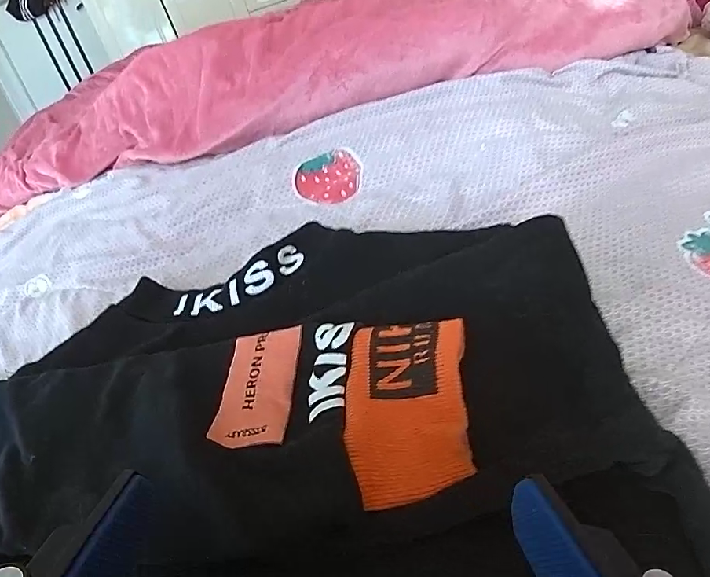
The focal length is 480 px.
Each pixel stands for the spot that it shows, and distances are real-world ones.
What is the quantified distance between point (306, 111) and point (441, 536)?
437 mm

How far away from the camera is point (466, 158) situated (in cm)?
37.4

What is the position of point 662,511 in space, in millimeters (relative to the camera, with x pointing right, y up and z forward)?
(111, -74, 132)

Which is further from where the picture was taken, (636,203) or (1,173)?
(1,173)

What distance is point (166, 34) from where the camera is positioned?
222.2 centimetres

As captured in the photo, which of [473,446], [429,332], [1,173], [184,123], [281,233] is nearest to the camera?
[473,446]

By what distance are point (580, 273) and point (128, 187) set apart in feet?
1.632

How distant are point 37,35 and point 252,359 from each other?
3484 millimetres

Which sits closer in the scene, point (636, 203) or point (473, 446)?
point (473, 446)

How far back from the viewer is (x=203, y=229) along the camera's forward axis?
0.399 metres

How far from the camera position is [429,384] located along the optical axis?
7.89 inches

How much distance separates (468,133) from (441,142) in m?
0.026

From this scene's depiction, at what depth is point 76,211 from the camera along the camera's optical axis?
1.711 ft

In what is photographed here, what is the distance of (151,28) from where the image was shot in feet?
7.159

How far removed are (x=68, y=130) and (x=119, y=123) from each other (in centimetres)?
15.8

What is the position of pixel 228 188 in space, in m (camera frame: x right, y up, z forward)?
(-0.118, 0.097, 0.442)

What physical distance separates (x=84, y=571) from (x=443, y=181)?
340 millimetres

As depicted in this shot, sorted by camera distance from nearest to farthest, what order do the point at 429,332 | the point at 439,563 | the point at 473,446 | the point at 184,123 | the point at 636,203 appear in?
the point at 439,563 → the point at 473,446 → the point at 429,332 → the point at 636,203 → the point at 184,123

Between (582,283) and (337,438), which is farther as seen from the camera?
(582,283)

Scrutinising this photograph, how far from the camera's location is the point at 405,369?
0.211 metres

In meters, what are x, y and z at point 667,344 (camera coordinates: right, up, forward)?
(0.154, -0.022, 0.200)

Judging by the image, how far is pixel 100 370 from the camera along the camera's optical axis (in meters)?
0.269

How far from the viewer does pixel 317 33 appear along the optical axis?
0.473m
